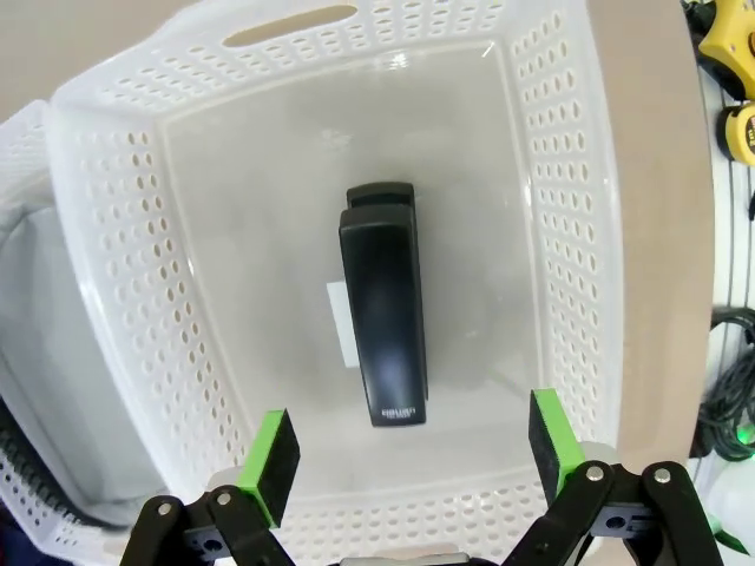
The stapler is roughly thirty millimetres across.
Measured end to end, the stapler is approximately one hundred sixteen millimetres.
